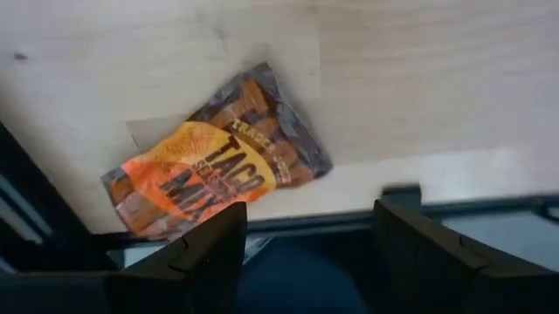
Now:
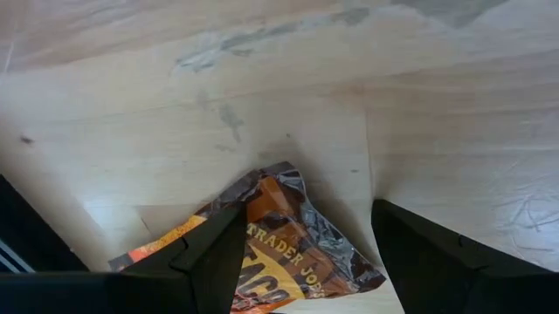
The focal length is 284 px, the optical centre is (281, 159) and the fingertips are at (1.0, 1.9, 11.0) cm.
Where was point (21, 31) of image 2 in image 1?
out of view
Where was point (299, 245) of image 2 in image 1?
[272, 137]
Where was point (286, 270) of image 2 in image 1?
[262, 158]
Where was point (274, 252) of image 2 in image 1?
[254, 142]
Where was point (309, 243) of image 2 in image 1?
[280, 136]
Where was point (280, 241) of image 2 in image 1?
[258, 133]
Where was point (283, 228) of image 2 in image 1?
[261, 122]
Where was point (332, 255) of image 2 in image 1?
[297, 145]
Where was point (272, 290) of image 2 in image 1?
[252, 176]
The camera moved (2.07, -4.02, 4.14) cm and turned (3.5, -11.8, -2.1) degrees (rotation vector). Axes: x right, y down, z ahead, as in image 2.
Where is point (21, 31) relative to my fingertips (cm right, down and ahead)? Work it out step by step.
Same point in image 1: out of view, so can't triangulate
Depth by eye: about 10.5 cm
Right of the camera = (x - centre x) * depth / focal length = (21 - 281) * 10.5 / 284 = -9.6 cm
Down from the camera = (y - centre y) * depth / focal length = (31 - 159) * 10.5 / 284 = -4.7 cm
Offset = (right, down, depth) - fingertips = (-9.6, -4.7, 10.5) - (1.0, 1.9, 11.0) = (-10.6, -6.6, -0.5) cm
Between the fingers? no
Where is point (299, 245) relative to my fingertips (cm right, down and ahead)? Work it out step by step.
Same point in image 1: (272, 137)
Lens distortion: small
With the camera's turn undone = (272, 137) rotated by (-3.5, 11.8, 2.1) degrees = (331, 155)
Disparity in y = 155 - 245 = -90 px
Pixels from centre = 155 - 159 = -4 px
Depth = (focal length * move down - pixels from centre * move ahead) / disparity = (284 * (-4.02) - (-4) * 4.14) / (-90) = (-1141.68 - (-16.56)) / (-90) = -1125.12 / (-90) = 12.5 cm
Right of the camera = (x - centre x) * depth / focal length = (299 - 281) * 12.5 / 284 = 0.8 cm
Down from the camera = (y - centre y) * depth / focal length = (245 - 159) * 12.5 / 284 = 3.8 cm
Offset = (right, down, depth) - fingertips = (0.8, 3.8, 12.5) - (1.0, 1.9, 11.0) = (-0.2, 1.9, 1.5) cm
Between the fingers? no
